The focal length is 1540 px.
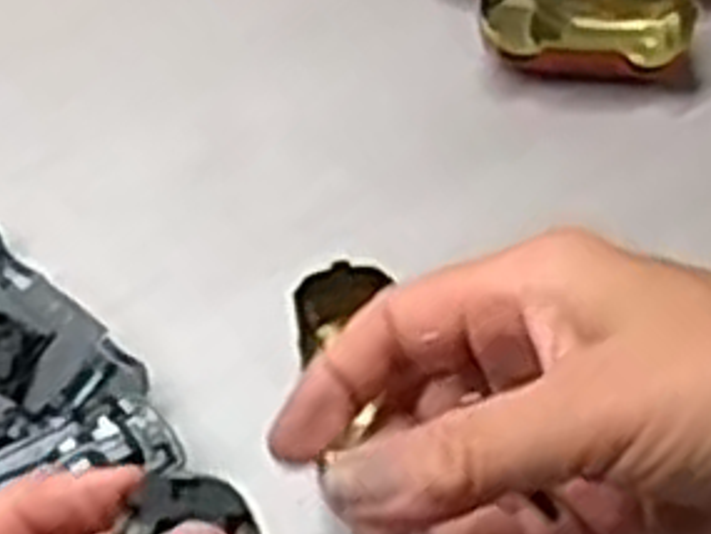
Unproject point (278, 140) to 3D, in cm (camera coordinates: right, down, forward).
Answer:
(-2.3, -3.8, 47.3)

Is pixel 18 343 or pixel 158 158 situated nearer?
pixel 18 343

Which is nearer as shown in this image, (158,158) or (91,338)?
(91,338)

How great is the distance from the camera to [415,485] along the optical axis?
31.3cm

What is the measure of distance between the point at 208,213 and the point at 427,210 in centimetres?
6.5

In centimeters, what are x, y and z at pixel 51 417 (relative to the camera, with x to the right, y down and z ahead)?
(-7.9, 3.9, 40.7)

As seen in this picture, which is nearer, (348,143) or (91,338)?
(91,338)

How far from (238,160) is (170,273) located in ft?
0.146

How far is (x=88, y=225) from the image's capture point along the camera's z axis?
45.6cm

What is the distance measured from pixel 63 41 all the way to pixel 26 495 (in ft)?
0.672

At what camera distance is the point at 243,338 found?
434 millimetres

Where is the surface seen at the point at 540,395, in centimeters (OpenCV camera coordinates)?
(3.7, 2.6, 30.8)

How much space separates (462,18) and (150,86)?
10.0 centimetres

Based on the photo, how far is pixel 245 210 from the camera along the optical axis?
1.504 ft

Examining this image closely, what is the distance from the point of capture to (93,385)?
0.409 metres

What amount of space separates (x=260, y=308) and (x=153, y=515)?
121mm

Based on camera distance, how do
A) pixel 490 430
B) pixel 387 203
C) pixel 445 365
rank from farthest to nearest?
pixel 387 203
pixel 445 365
pixel 490 430

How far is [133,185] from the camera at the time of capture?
0.465 m

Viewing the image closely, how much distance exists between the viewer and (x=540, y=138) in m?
0.469

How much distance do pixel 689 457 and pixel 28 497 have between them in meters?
0.137

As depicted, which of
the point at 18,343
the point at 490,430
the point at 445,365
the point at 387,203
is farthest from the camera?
the point at 387,203

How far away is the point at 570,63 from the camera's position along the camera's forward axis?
46.6 centimetres

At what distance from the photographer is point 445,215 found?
17.83 inches
